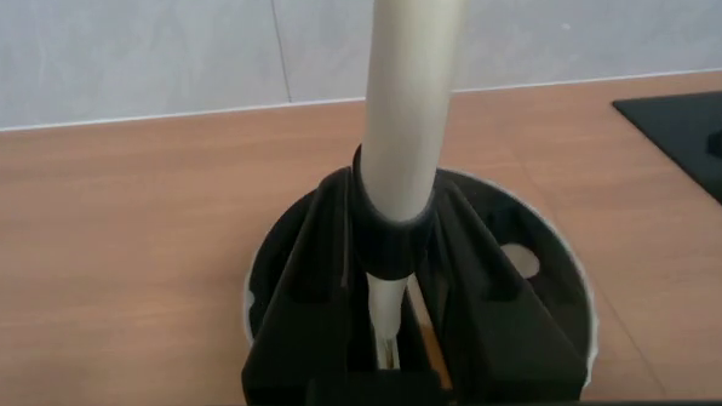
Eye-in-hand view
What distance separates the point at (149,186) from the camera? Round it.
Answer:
20 in
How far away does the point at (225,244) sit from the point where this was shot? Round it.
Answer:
17 in
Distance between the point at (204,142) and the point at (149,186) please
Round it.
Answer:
4 in
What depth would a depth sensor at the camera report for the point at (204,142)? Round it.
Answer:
23 in
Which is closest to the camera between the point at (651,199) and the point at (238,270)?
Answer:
the point at (238,270)
